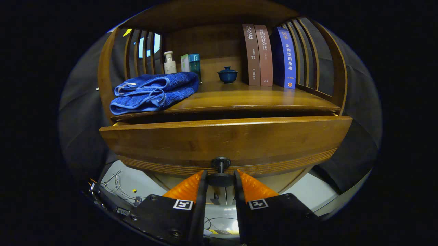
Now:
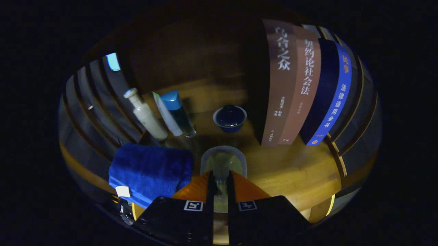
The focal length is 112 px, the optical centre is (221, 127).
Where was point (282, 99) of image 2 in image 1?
[253, 50]
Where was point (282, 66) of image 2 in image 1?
[249, 38]
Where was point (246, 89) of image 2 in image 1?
[239, 66]
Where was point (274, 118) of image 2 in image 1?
[252, 60]
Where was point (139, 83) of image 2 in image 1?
hidden
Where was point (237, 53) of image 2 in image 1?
[234, 45]
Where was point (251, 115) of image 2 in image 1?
[242, 81]
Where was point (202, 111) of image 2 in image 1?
[207, 80]
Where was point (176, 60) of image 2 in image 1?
[198, 46]
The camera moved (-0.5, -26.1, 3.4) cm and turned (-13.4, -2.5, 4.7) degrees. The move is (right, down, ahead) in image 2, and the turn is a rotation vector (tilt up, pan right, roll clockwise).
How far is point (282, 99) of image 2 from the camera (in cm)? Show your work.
Match in image 1: (253, 50)
Lens distortion: too large to triangulate
Depth ≈ 13.2 cm
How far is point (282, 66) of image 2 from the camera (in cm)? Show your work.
Match in image 1: (249, 38)
Lens distortion: too large to triangulate
Depth ≈ 9.6 cm
